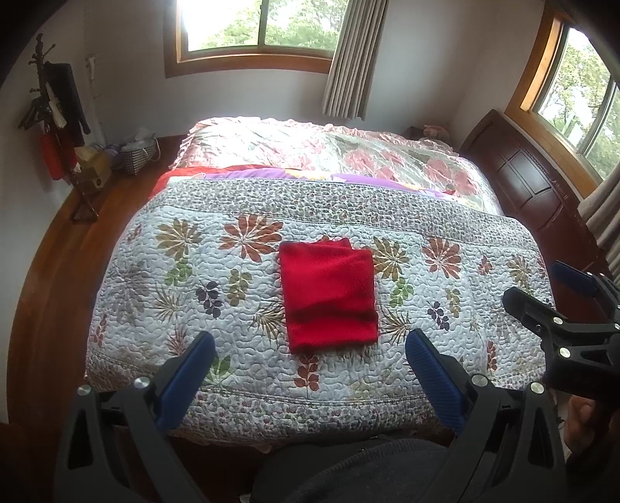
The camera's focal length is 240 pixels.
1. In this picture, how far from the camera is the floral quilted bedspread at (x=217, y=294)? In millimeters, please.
537 mm
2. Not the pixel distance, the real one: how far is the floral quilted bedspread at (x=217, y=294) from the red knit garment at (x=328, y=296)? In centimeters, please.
26.5 cm
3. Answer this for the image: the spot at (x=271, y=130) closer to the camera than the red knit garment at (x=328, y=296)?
no
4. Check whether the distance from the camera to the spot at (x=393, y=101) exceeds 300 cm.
no
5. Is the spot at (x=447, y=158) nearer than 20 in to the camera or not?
no
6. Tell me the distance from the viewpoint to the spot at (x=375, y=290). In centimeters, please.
60.5 cm
